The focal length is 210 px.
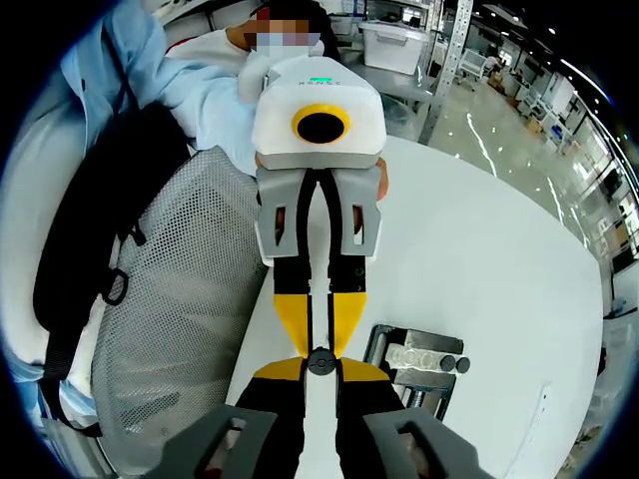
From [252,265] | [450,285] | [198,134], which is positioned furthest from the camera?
[252,265]

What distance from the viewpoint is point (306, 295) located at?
4.92 inches

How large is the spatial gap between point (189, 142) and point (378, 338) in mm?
335

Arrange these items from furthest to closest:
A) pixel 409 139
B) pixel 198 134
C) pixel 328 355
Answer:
pixel 409 139, pixel 198 134, pixel 328 355

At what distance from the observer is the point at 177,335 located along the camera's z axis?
8.99 inches

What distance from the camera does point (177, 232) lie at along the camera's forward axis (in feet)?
0.65

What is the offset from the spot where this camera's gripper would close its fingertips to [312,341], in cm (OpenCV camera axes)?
(-1.1, -0.5, 0.2)

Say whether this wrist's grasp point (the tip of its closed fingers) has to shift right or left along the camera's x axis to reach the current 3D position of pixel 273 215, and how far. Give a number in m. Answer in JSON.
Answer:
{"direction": "left", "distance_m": 0.035}

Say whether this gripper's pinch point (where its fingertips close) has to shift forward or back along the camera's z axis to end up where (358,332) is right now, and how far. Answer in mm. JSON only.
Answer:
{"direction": "forward", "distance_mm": 118}

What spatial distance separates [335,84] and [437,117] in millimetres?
885

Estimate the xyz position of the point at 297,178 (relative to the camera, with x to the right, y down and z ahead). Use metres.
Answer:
(-0.017, -0.050, 0.130)

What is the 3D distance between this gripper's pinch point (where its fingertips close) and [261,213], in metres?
0.10

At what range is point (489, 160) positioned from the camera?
1.46m

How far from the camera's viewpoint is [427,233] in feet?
0.96

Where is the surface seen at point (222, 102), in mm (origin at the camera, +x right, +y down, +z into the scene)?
(-102, -154, 154)

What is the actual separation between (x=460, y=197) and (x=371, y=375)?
1.217ft

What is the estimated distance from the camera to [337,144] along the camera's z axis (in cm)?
10.4

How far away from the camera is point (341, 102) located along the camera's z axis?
0.250 feet

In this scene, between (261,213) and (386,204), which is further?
(386,204)

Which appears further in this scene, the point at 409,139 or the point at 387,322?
the point at 409,139

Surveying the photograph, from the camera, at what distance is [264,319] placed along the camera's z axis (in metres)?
0.25

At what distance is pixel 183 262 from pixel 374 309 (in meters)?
0.25

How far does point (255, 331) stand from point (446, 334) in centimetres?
25.4

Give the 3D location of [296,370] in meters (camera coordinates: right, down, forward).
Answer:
(-0.012, 0.054, 0.086)

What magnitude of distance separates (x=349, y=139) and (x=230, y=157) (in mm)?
169

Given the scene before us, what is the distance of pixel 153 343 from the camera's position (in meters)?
0.19
